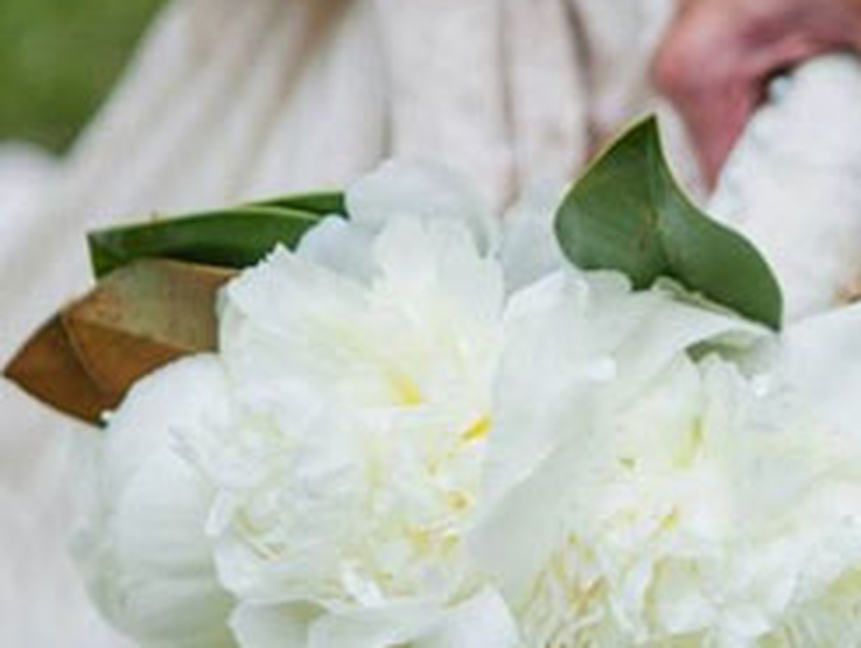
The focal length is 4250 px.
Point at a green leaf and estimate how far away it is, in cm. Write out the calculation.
Location: (211, 232)
Edge pixels: (89, 253), (341, 211)
Size in pixels = sqrt((341 - 89)**2 + (253 - 211)**2) = 255 px
Real size ~ 6.1 cm
Depth = focal length * real size / size in pixels = 4250 * 6.1 / 255 = 101.7 cm
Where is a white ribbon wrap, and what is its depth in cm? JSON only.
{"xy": [848, 138], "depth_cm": 109.8}
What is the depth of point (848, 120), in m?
1.104
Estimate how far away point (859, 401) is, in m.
0.952
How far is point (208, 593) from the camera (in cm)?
93.9
